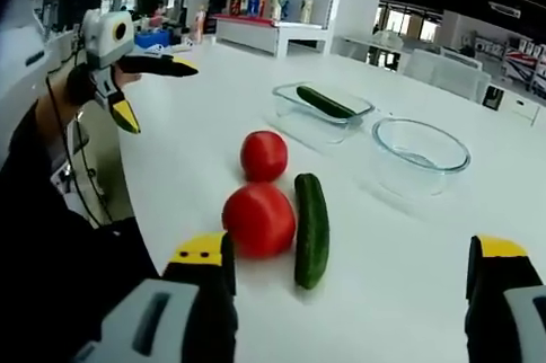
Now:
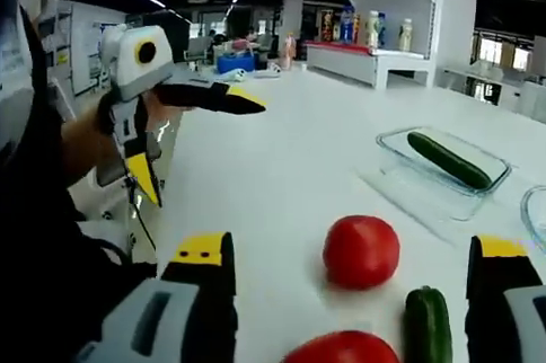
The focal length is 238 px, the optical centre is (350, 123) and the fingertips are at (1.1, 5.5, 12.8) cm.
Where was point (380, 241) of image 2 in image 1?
[274, 144]
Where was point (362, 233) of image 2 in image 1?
[263, 139]
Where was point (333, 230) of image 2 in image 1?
[246, 140]
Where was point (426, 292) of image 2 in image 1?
[306, 174]
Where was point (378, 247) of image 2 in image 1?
[274, 151]
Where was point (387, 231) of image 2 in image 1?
[280, 141]
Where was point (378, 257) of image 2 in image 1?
[275, 158]
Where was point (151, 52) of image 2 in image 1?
[123, 31]
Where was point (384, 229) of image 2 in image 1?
[277, 140]
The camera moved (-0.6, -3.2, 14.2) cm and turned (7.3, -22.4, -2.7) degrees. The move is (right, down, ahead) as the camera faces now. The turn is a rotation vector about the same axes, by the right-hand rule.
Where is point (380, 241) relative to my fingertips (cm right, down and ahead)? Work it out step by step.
Same point in image 1: (274, 144)
Lens distortion: too large to triangulate
Depth by eye ≈ 17.7 cm
Right of the camera ≈ 2.5 cm
Down from the camera ≈ 9.7 cm
From the fingertips = (right, down, depth) - fingertips = (2.5, 9.7, 17.7) - (1.1, 5.5, 12.8) = (1.4, 4.2, 4.9) cm
Would closing now pinch that exact spot? no
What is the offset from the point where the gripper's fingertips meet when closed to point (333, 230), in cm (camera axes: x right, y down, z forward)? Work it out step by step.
Same point in image 1: (246, 140)
Lens distortion: too large to triangulate
Depth by eye ≈ 19.3 cm
Right of the camera ≈ -1.5 cm
Down from the camera ≈ 9.4 cm
From the fingertips = (right, down, depth) - fingertips = (-1.5, 9.4, 19.3) - (1.1, 5.5, 12.8) = (-2.6, 3.9, 6.5) cm
Would closing now pinch that exact spot? no
